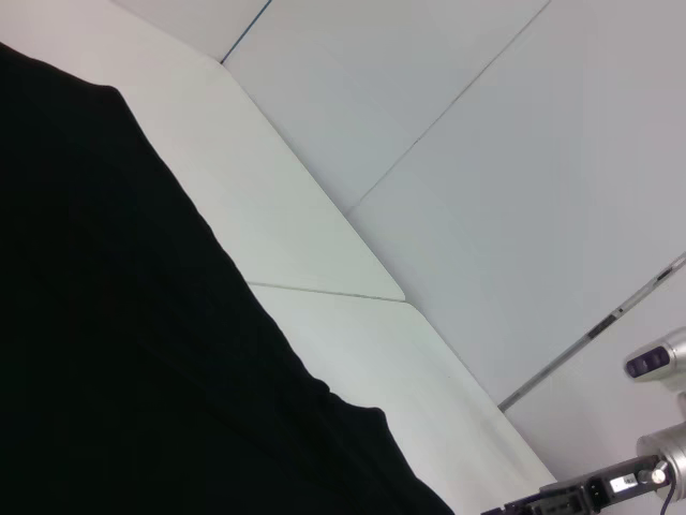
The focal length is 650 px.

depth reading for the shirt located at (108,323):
43.3 centimetres
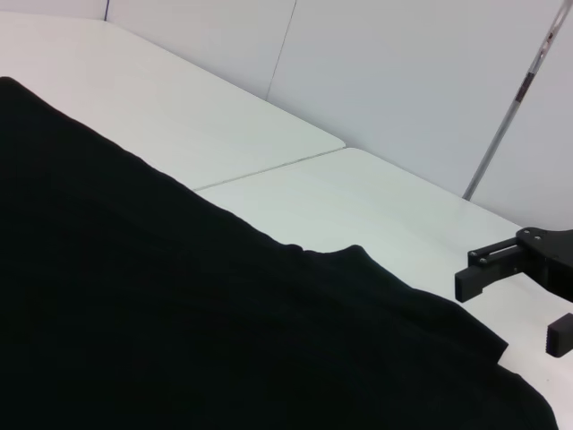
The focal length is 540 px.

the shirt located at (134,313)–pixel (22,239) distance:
10.5 centimetres
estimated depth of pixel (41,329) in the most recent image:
32.4 centimetres
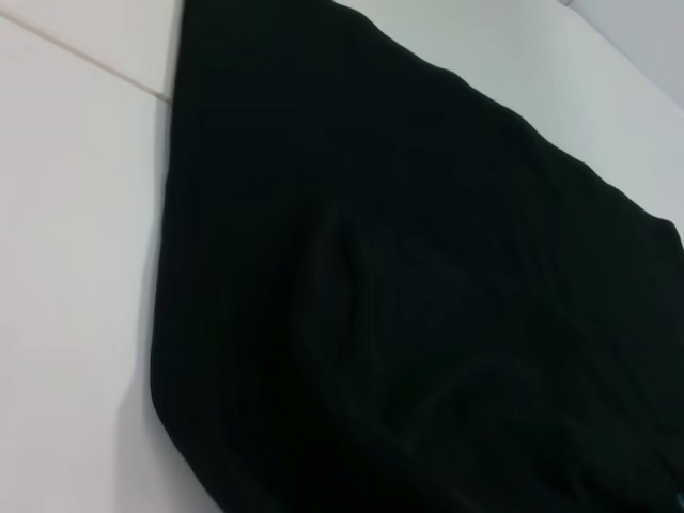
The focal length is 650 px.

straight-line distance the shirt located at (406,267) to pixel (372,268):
3.9 centimetres
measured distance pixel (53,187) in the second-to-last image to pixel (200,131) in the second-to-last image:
27.4 centimetres
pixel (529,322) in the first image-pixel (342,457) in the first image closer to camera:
Pixel (342,457) in the first image
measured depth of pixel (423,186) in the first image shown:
98.4 centimetres
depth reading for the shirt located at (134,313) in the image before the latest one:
36.2 centimetres
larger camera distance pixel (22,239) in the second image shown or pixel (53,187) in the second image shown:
Pixel (53,187) in the second image shown
